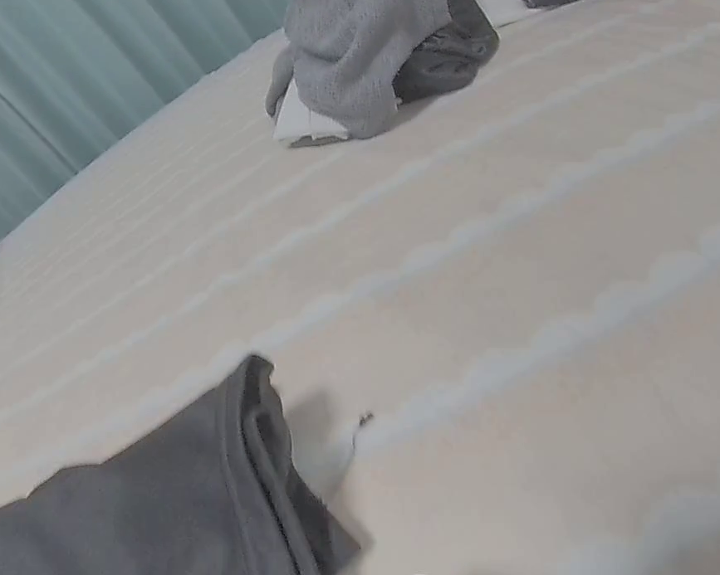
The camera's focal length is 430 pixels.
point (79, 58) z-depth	1.175 m
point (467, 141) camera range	0.290 m
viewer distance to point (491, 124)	0.294 m
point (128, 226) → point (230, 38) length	1.119 m
